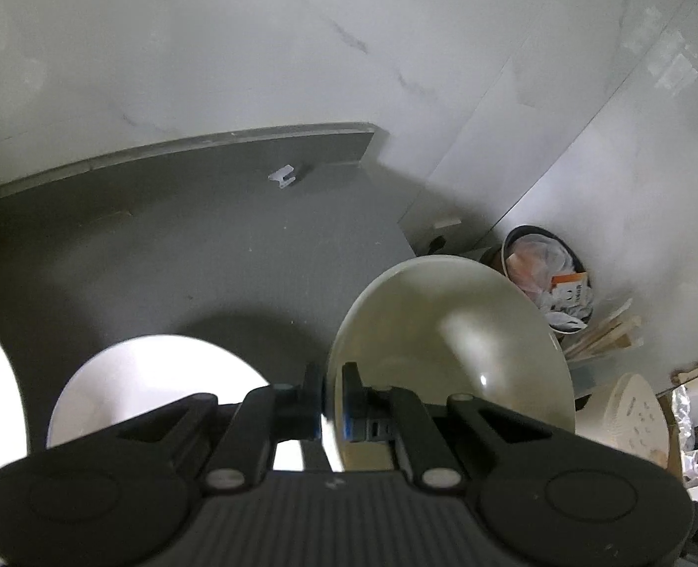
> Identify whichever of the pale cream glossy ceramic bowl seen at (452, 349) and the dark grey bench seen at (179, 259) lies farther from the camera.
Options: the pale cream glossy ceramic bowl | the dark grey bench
the dark grey bench
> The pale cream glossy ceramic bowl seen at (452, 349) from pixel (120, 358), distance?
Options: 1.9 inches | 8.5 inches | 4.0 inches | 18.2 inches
8.5 inches
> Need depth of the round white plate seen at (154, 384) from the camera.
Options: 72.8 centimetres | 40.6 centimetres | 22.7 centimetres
22.7 centimetres
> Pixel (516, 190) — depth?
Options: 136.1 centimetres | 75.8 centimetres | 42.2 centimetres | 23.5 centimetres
75.8 centimetres
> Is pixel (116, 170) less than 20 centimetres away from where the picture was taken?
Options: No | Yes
No
